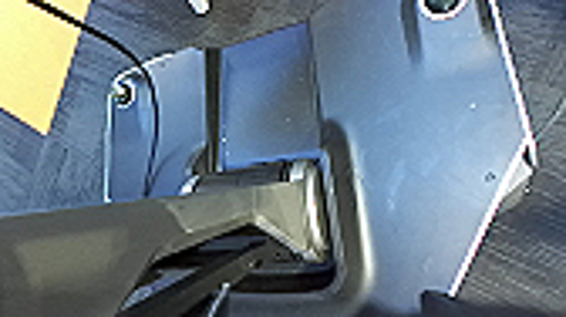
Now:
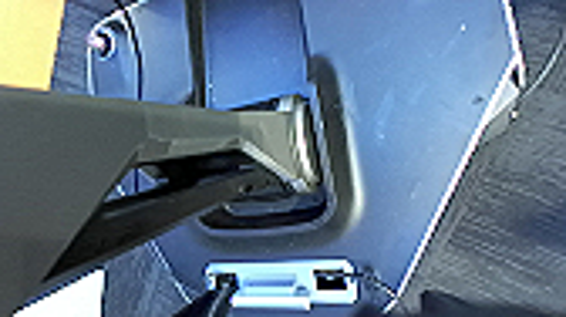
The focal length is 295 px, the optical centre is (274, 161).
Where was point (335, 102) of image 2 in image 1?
[345, 168]
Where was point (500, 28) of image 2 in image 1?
[510, 109]
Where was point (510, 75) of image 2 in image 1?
[523, 153]
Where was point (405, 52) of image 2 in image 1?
[417, 124]
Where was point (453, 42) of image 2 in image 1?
[463, 119]
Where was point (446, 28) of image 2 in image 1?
[456, 106]
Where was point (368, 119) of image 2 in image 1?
[379, 186]
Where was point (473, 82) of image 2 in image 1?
[484, 159]
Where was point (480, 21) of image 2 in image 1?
[488, 102]
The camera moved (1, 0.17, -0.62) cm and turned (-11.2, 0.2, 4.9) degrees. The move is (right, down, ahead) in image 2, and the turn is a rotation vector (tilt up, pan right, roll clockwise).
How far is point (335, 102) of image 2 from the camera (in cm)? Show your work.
Same point in image 1: (345, 168)
Lens distortion: small
With the camera's turn undone = (345, 168) rotated by (11.2, -0.2, -4.9) degrees = (343, 104)
Parallax in x = 343 - 335 = 8 px, too small to triangulate
Depth: about 40.1 cm
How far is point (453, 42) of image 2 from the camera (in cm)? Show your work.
Same point in image 1: (463, 119)
Lens distortion: small
With the camera's turn undone = (463, 119) rotated by (11.2, -0.2, -4.9) degrees = (465, 41)
Parallax in x = 465 - 453 = 12 px
Pixels from centre = 465 - 274 = 191 px
Depth = (focal length * move right - pixels from centre * move ahead) / parallax = (295 * 1 - 191 * (-0.62)) / 12 = (295 - (-118.42)) / 12 = 413.42 / 12 = 34.5 cm
